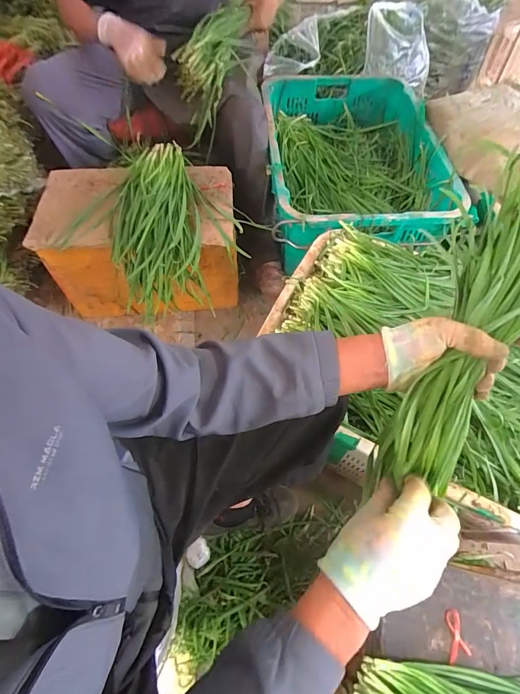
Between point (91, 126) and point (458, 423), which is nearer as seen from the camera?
point (458, 423)

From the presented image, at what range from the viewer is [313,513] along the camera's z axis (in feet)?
2.92

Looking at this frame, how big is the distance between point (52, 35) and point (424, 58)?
1.22 metres

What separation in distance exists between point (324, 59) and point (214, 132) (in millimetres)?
646

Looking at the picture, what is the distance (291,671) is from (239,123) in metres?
1.10

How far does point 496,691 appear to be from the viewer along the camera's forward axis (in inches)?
20.68

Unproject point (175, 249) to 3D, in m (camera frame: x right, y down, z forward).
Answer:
(-0.186, -0.216, 0.814)

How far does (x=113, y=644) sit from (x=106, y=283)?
89.2cm

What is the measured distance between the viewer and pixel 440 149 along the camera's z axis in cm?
103.3

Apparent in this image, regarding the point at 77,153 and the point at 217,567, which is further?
the point at 77,153

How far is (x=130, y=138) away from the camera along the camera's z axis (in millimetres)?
1190

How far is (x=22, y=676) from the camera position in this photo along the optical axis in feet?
0.65

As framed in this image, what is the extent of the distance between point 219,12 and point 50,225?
2.273 feet

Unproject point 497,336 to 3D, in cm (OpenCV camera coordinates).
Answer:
(23.7, -1.1, 36.8)

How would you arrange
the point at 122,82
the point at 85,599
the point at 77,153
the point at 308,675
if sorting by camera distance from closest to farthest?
the point at 85,599 → the point at 308,675 → the point at 122,82 → the point at 77,153

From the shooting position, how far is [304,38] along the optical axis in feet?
4.46

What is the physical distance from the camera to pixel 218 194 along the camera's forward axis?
0.94 metres

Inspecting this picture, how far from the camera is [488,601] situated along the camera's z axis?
587mm

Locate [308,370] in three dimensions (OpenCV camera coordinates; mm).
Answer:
(53, 26, 407)

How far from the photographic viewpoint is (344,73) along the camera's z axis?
1309mm

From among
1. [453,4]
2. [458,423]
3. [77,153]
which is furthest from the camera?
[453,4]

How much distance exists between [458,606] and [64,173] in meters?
1.26

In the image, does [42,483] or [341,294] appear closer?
[42,483]
